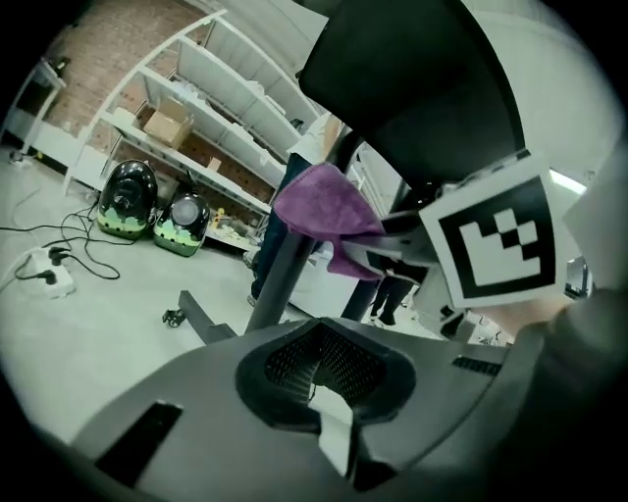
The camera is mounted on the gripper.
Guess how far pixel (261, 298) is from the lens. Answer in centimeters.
22.9
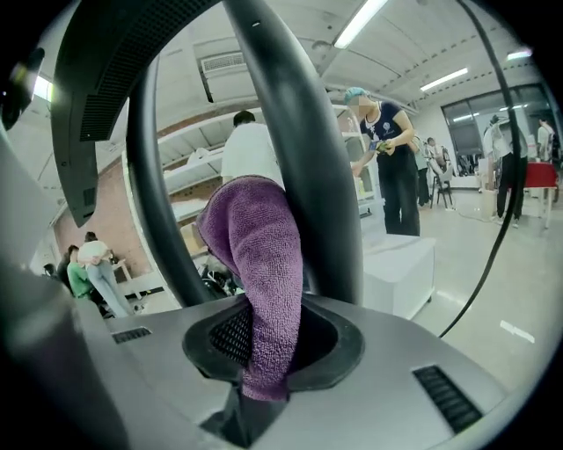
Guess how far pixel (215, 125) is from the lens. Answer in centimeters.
118.6
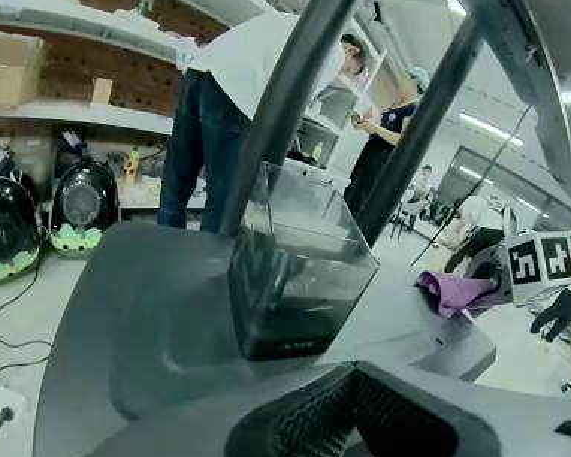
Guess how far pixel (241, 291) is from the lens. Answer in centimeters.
15.1
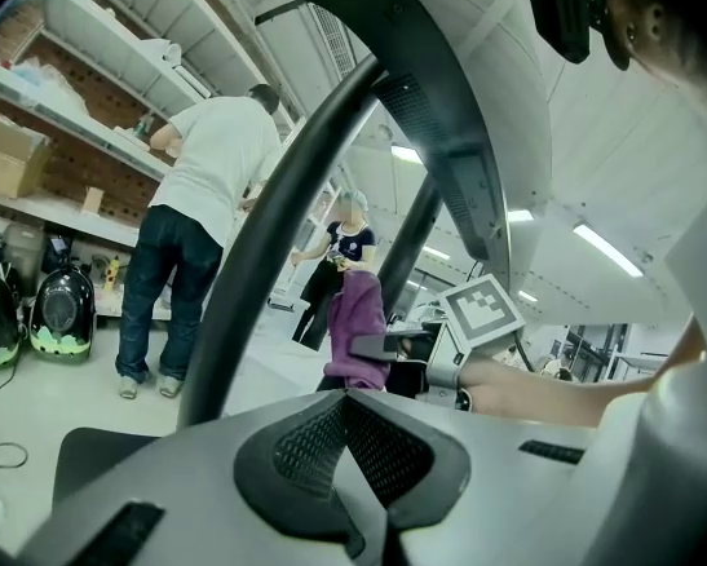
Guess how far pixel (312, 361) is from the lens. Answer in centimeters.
101.4
